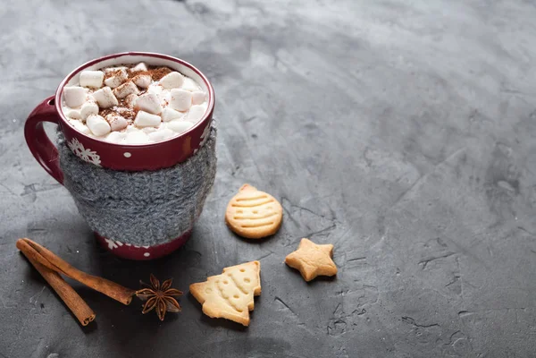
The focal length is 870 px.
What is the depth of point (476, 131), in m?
0.706
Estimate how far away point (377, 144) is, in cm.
68.1
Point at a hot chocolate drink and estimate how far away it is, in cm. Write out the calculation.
Pixel: (133, 104)
Edges: (62, 104), (206, 102)
Apparent size = √((206 − 62)² + (104 − 102)²) = 144 px
Physical size ≈ 8.6 cm
Distance = focal length × physical size / apparent size = 870 × 8.6 / 144 = 52.0 cm
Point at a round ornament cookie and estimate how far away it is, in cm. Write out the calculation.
Pixel: (254, 213)
Edges: (227, 207), (281, 220)
Apparent size = √((281 − 227)² + (220 − 207)²) = 56 px
Physical size ≈ 3.9 cm
Distance = focal length × physical size / apparent size = 870 × 3.9 / 56 = 60.6 cm
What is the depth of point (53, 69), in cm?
71.1
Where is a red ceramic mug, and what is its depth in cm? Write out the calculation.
Pixel: (119, 150)
Edges: (28, 118), (190, 156)
Apparent size = √((190 − 28)² + (156 − 118)²) = 166 px
Physical size ≈ 9.7 cm
Distance = focal length × physical size / apparent size = 870 × 9.7 / 166 = 50.8 cm
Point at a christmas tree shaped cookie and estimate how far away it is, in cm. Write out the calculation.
Pixel: (230, 292)
Edges: (203, 306), (260, 277)
Apparent size = √((260 − 203)² + (306 − 277)²) = 64 px
Physical size ≈ 4.0 cm
Distance = focal length × physical size / apparent size = 870 × 4.0 / 64 = 54.4 cm
